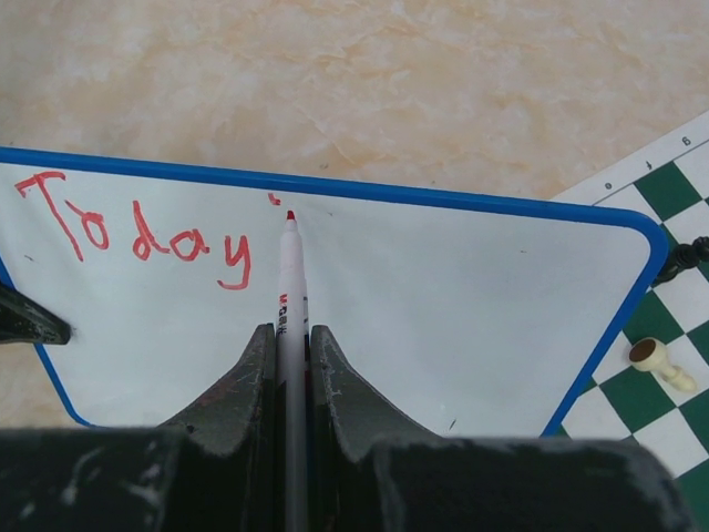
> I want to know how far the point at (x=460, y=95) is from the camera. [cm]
Close to 39.8 centimetres.
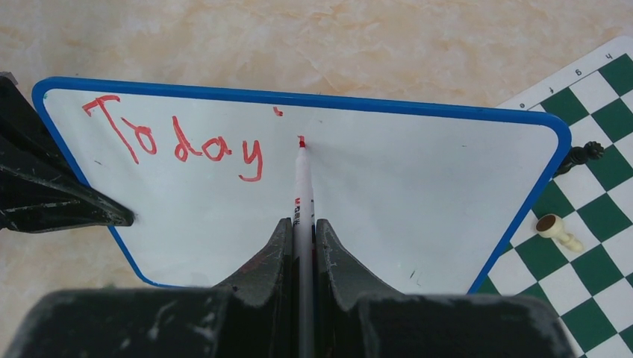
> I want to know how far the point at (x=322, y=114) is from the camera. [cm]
Close to 17.3 centimetres.
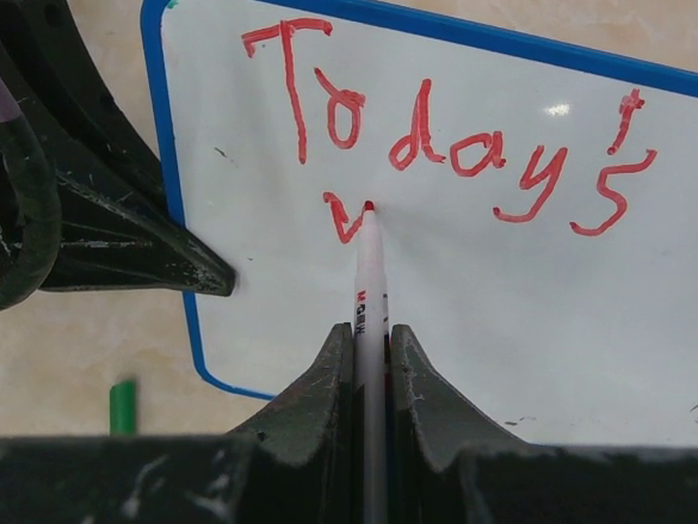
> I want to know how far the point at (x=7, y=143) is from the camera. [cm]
Close to 11.7 centimetres.
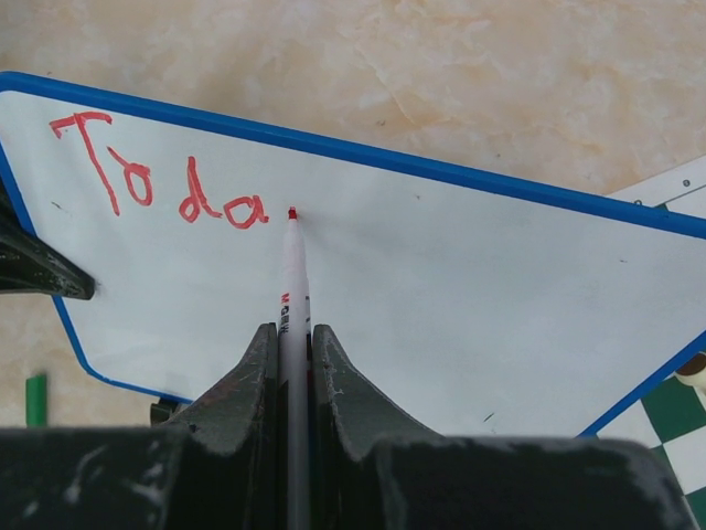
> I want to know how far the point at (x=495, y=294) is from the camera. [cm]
Close to 19.7 centimetres.
